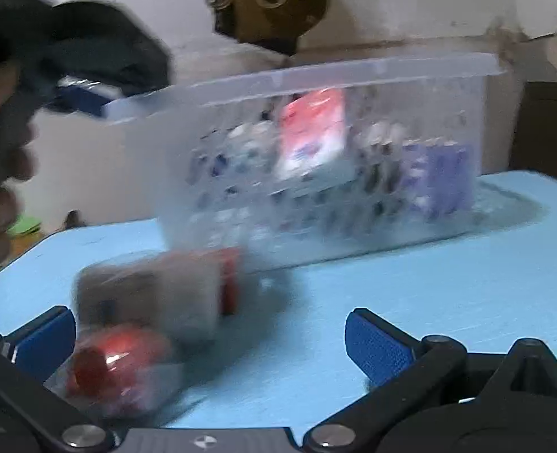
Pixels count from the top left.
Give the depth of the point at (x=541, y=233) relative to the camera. 28.5 centimetres
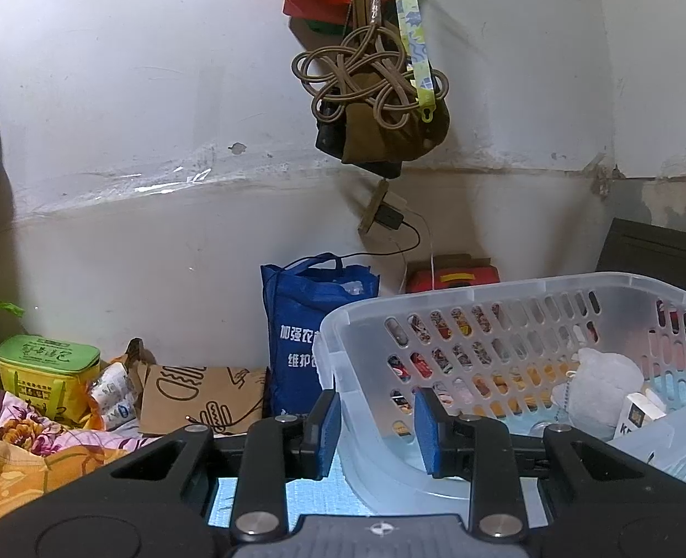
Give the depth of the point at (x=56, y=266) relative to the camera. 85.1 centimetres
